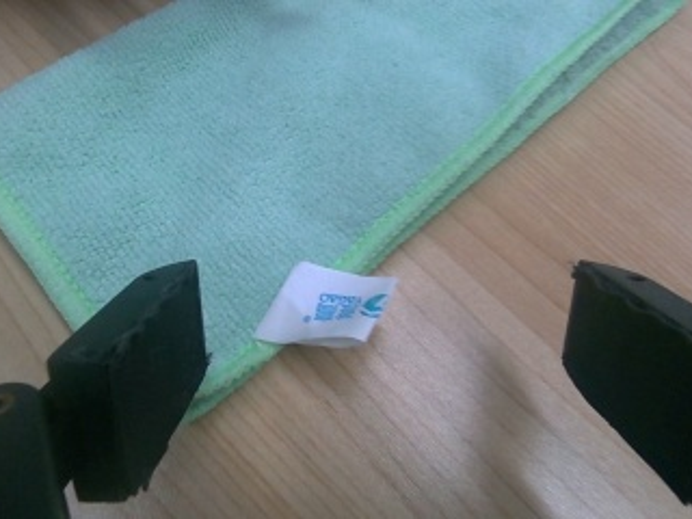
> Could you work out the distance between the spot at pixel (533, 386) and the small white care label near (325, 305)? Give it in centimetres.
Around 5.7 cm.
> Tell me the distance from the viewpoint to the small white care label near (325, 305). Give it in centimetres.
Around 11.4 cm.
> What depth would a depth sensor at the camera report for the spot at pixel (533, 386)? Give it in centimetres.
Around 12.0 cm.
